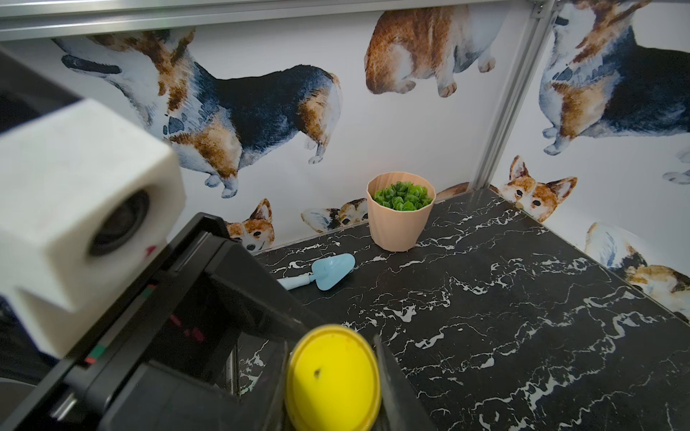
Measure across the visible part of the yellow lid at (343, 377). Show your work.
True span ≈ 2.9 cm
Edge pixels: (286, 377), (378, 377)
Span in the image = 378 - 286 = 92 px
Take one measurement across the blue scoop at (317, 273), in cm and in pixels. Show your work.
True span ≈ 6.1 cm
Edge pixels: (312, 263), (326, 290)
Span in the image = √((326 - 312)² + (290 - 263)²) = 30 px
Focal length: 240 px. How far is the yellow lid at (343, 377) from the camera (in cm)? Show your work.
Depth = focal length × true span / span in the image = 240 × 2.9 / 92 = 7.6 cm
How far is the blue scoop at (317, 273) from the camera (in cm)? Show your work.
Depth = focal length × true span / span in the image = 240 × 6.1 / 30 = 48.8 cm
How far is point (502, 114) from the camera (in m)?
0.588
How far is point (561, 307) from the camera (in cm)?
41.4
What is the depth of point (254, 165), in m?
0.483
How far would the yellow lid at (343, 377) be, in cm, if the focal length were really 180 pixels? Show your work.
Depth = focal length × true span / span in the image = 180 × 2.9 / 92 = 5.7 cm
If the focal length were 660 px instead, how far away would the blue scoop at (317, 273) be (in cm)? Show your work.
Depth = focal length × true span / span in the image = 660 × 6.1 / 30 = 134.2 cm
